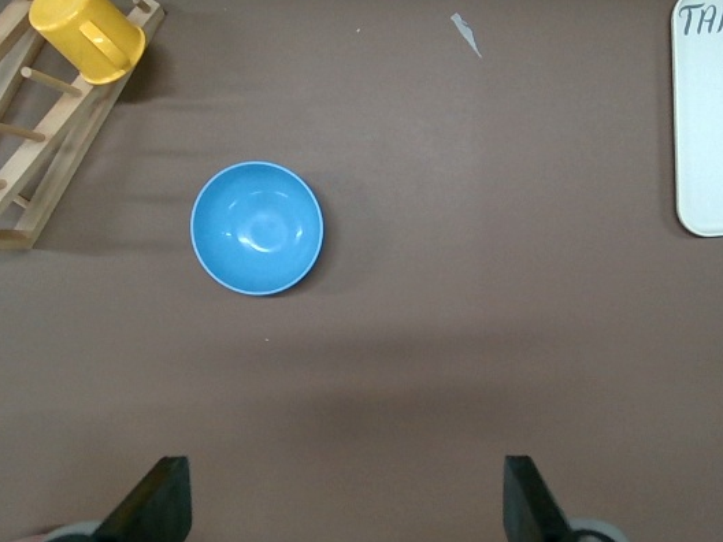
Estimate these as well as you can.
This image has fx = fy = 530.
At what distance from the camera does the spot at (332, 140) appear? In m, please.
roughly 0.574 m
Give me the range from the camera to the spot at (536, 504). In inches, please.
roughly 4.7 in
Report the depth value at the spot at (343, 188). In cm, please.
roughly 57.8 cm
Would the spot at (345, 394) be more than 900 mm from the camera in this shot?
no
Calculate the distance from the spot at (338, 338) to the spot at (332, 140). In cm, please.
roughly 21.7 cm
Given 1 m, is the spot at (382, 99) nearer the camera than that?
yes
